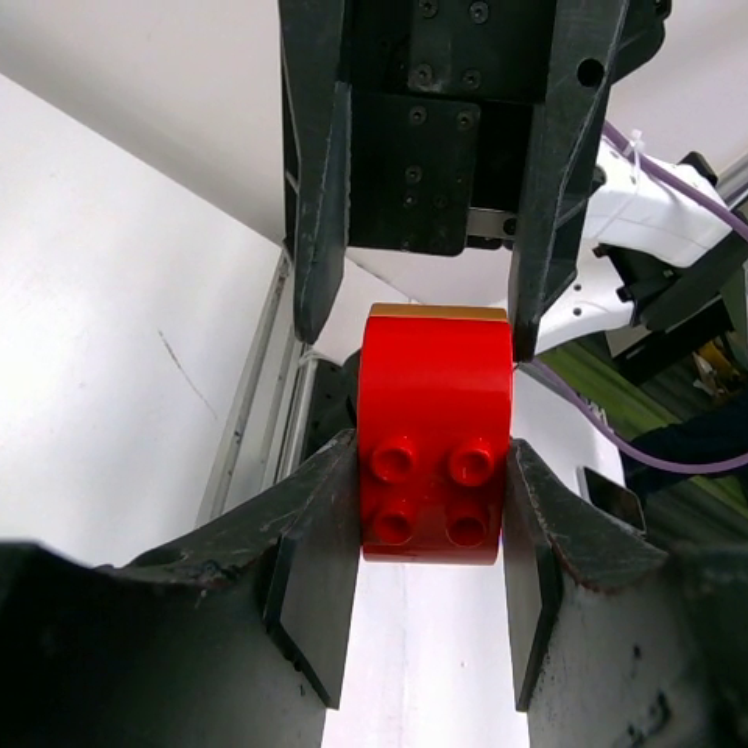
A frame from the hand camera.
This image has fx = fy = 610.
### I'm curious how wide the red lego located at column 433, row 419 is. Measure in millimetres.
Roughly 31 mm

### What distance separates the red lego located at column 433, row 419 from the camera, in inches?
Roughly 5.1 in

